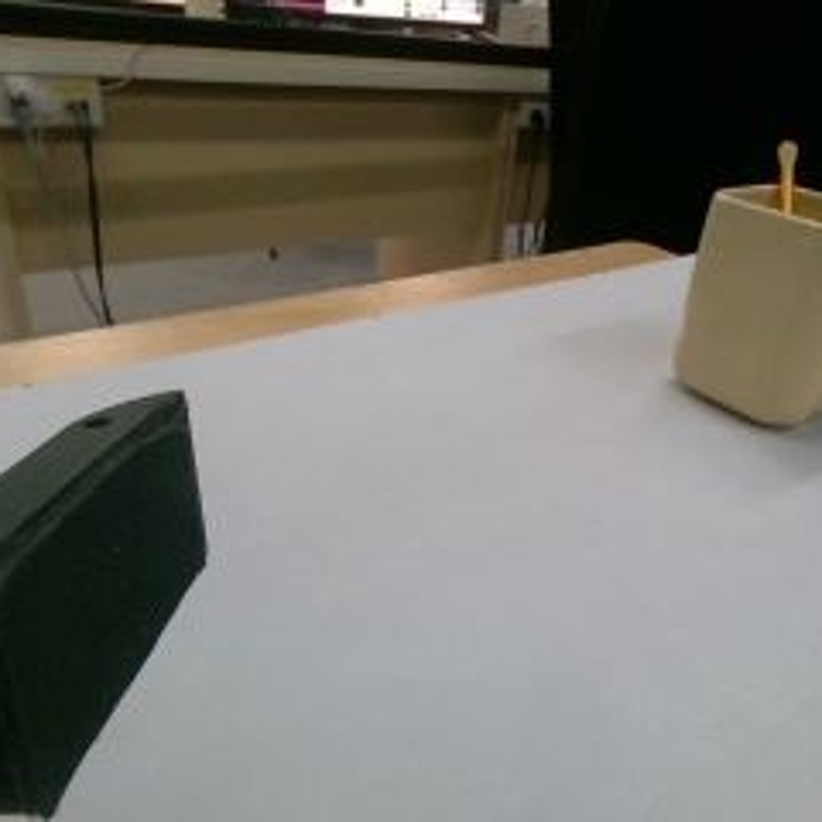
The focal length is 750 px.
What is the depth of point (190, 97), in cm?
145.3
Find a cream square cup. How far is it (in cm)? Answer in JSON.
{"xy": [796, 268], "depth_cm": 35.9}
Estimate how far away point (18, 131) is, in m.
1.30
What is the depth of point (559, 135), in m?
1.61
